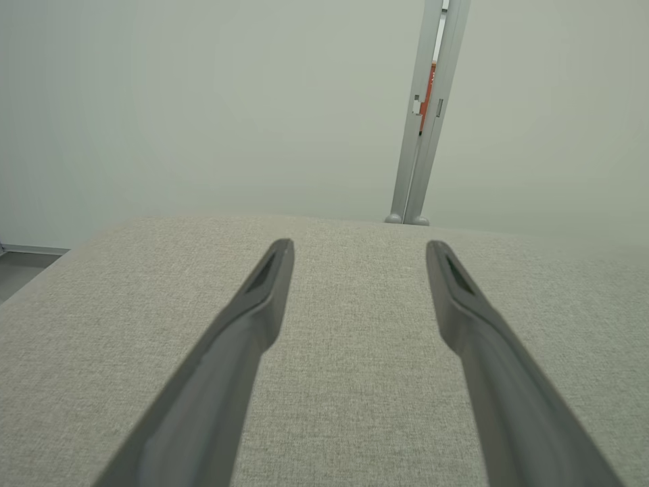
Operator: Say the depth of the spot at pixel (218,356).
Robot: 6.7 cm
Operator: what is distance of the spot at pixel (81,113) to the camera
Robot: 68.7 cm
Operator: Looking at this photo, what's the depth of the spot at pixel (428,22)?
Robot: 56.5 cm
